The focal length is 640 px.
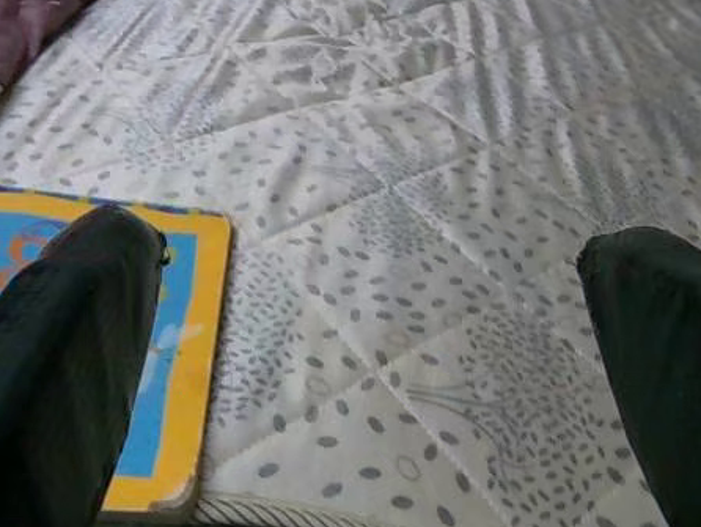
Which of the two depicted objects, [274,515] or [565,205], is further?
[565,205]

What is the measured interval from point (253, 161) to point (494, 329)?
17.9 centimetres

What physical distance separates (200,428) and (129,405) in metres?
0.180

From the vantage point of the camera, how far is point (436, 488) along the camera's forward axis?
0.909ft

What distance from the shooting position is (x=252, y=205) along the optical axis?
0.375 m

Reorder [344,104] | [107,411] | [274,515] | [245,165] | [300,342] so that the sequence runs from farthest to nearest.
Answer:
[344,104], [245,165], [300,342], [274,515], [107,411]

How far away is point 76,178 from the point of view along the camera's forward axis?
14.38 inches

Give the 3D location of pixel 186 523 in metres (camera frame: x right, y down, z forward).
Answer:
(-0.063, 0.098, 0.250)

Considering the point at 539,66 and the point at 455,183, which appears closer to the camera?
the point at 455,183

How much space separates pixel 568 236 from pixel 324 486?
22.8 cm

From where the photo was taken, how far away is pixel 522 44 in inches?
23.19

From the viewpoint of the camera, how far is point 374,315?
332mm

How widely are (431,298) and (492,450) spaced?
8.7 cm

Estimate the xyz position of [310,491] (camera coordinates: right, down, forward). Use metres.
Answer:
(-0.017, 0.091, 0.266)

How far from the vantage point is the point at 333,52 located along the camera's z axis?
0.519 m

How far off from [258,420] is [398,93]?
29.7cm

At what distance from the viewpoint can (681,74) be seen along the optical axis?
60.5 centimetres

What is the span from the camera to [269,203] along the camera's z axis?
0.378m

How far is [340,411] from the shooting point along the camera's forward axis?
0.292m

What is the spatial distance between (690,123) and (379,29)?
0.901ft

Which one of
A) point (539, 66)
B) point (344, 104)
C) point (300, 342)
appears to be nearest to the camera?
point (300, 342)

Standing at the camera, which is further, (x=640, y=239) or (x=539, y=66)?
(x=539, y=66)

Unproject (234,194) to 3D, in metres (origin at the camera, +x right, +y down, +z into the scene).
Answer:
(-0.069, -0.042, 0.379)
